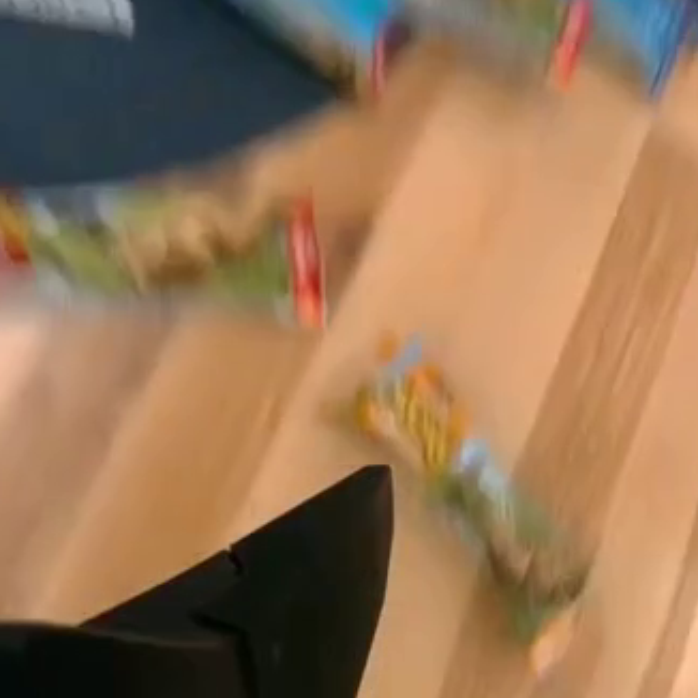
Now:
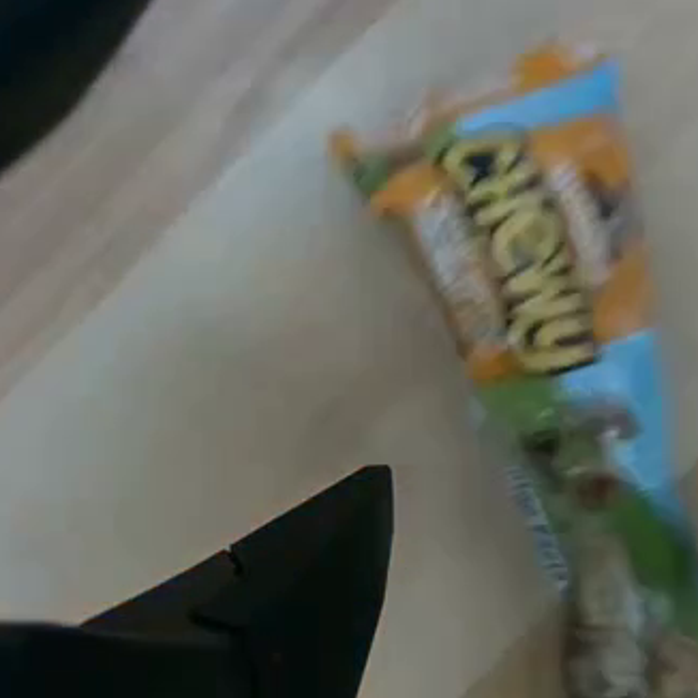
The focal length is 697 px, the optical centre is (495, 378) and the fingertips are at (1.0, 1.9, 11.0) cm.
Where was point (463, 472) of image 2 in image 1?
[420, 519]
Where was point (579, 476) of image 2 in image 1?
[471, 501]
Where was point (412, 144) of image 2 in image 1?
[359, 390]
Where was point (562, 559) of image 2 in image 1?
[477, 531]
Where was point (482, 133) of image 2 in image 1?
[385, 377]
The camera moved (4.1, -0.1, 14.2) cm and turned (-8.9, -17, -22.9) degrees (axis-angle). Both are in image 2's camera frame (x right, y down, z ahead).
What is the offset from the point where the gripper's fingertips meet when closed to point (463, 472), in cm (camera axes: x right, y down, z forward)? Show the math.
Match in image 1: (420, 519)
Lens distortion: small
Without the rotation = (420, 519) rotated by (8.9, 17, 22.9) degrees = (596, 412)
Shift in x = 596 - 463 = 133 px
Pixels from centre = 596 - 495 = 101 px
Depth = (focal length × move right - pixels from centre × move ahead) / shift = (697 × 4.1 - 101 × 14.2) / 133 = (2857.7 - 1434.2) / 133 = 1423.5 / 133 = 10.7 cm
Right of the camera = (x - centre x) × depth / focal length = (463 - 495) × 10.7 / 697 = -0.5 cm
Down from the camera = (y - centre y) × depth / focal length = (472 - 378) × 10.7 / 697 = 1.4 cm
Offset = (right, down, depth) - fingertips = (-0.5, 1.4, 10.7) - (1.0, 1.9, 11.0) = (-1.5, -0.5, -0.3) cm
Between the fingers? yes
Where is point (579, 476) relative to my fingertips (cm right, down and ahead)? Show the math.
Match in image 1: (471, 501)
Lens distortion: small
Without the rotation = (471, 501) rotated by (8.9, 17, 22.9) degrees = (650, 418)
Shift in x = 650 - 579 = 71 px
Pixels from centre = 650 - 495 = 155 px
Depth = (focal length × move right - pixels from centre × move ahead) / shift = (697 × 4.1 - 155 × 14.2) / 71 = (2857.7 - 2201) / 71 = 656.7 / 71 = 9.2 cm
Right of the camera = (x - centre x) × depth / focal length = (579 - 495) × 9.2 / 697 = 1.1 cm
Down from the camera = (y - centre y) × depth / focal length = (476 - 378) × 9.2 / 697 = 1.3 cm
Offset = (right, down, depth) - fingertips = (1.1, 1.3, 9.2) - (1.0, 1.9, 11.0) = (0.1, -0.6, -1.8) cm
Between the fingers? maybe
